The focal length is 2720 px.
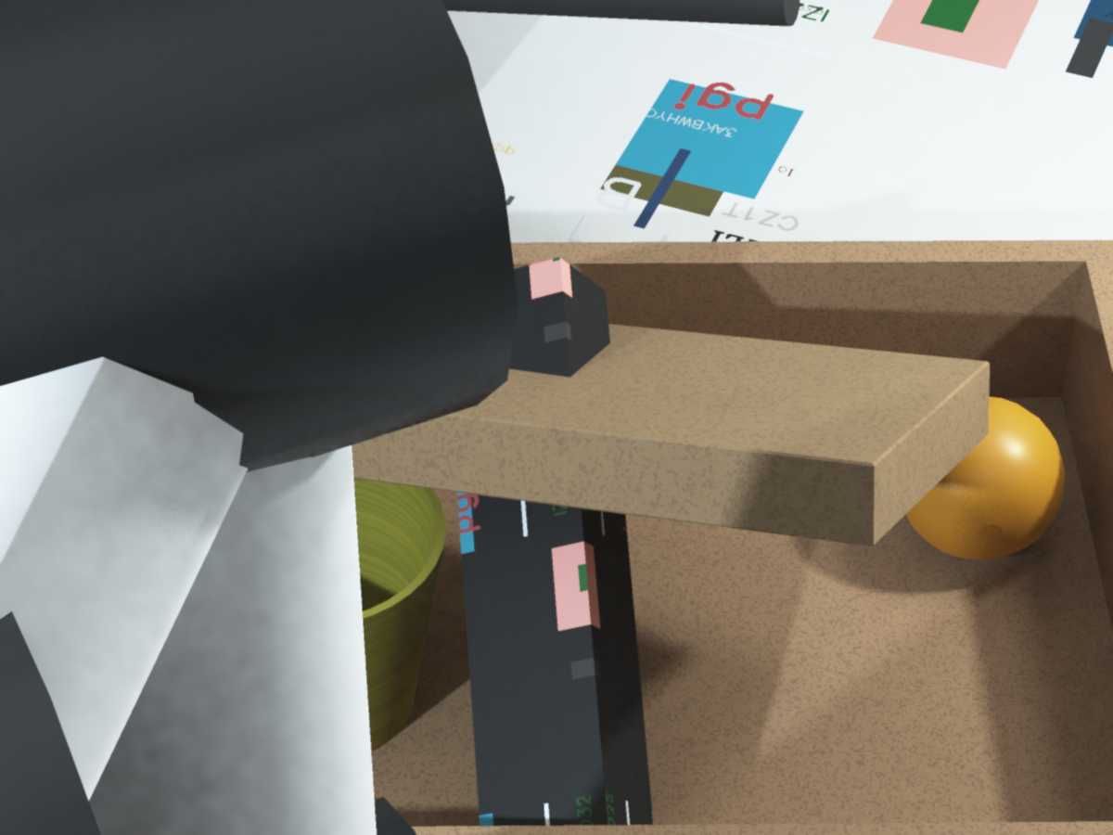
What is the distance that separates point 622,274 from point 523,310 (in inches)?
4.63

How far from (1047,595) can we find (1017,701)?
0.056 m

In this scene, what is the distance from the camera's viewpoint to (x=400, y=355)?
501 mm

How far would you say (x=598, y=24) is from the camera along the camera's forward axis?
51.16 inches

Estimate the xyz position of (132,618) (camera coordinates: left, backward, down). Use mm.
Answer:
(75, -481, 35)

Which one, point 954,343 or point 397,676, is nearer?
point 397,676

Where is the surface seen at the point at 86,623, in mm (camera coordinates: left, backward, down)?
(81, -470, 35)

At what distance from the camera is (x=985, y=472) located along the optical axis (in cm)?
99.5

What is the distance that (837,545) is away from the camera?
41.06 inches

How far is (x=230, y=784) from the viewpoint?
57.8cm

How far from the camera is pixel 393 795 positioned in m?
0.953

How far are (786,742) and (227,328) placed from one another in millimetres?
527

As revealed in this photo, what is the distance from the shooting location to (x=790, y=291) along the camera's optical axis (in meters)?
1.064

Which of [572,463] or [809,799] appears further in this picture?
[809,799]

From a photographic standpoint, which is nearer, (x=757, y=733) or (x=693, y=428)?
(x=693, y=428)

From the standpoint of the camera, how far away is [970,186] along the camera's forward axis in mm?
1210

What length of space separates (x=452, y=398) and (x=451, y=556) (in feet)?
1.706
